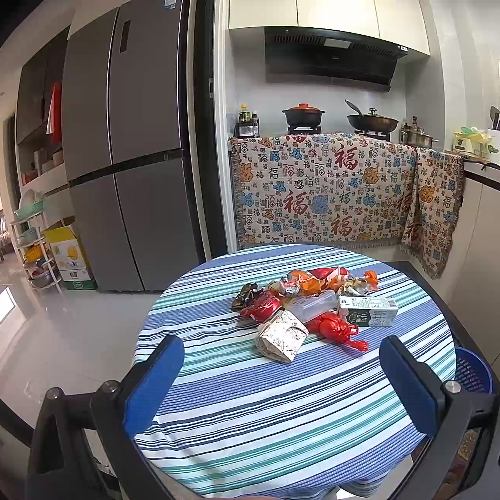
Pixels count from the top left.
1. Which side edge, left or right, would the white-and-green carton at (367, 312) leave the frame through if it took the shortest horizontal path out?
right
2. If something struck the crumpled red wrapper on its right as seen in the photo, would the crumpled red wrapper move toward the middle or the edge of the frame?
the middle
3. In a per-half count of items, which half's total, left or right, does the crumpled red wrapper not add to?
left
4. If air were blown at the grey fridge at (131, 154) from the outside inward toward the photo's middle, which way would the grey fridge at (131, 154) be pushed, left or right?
right
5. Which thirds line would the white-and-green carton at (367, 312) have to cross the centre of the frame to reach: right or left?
left
